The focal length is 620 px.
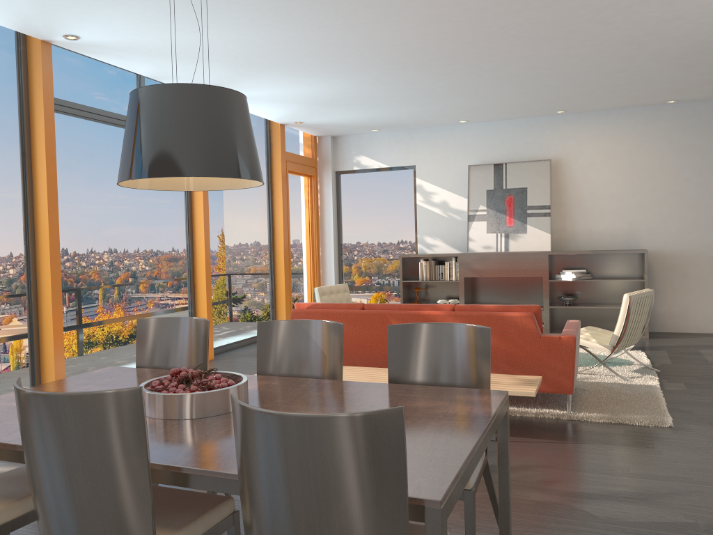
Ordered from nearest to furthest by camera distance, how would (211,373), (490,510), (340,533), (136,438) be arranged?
1. (340,533)
2. (136,438)
3. (211,373)
4. (490,510)

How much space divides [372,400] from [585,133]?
24.8 feet

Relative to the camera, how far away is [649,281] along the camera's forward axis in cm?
865

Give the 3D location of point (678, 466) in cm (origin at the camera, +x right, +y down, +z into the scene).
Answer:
(188, 119, 360)

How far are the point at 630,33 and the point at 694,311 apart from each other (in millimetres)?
4578

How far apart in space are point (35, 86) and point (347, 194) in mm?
5739

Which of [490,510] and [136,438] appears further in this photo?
[490,510]

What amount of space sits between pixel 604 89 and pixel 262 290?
5242mm

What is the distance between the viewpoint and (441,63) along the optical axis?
6.23m

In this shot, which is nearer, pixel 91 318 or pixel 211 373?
pixel 211 373

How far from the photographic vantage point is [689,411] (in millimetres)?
4717

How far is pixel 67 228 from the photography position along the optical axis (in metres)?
5.70

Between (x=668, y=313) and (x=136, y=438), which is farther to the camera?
(x=668, y=313)

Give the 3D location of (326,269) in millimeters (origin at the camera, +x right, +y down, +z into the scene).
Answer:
(-496, 119, 10346)

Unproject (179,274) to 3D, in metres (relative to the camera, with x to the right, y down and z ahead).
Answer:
(-2.06, 0.15, 7.19)

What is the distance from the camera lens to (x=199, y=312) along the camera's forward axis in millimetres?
7397

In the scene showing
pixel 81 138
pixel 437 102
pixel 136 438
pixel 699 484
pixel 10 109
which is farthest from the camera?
pixel 437 102

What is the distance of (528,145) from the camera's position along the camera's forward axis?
919cm

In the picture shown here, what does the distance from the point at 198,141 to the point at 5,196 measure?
3719 millimetres

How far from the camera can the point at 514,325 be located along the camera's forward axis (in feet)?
15.1

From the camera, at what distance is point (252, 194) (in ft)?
28.6

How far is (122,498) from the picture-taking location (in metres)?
1.73

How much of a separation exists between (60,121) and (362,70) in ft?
9.71
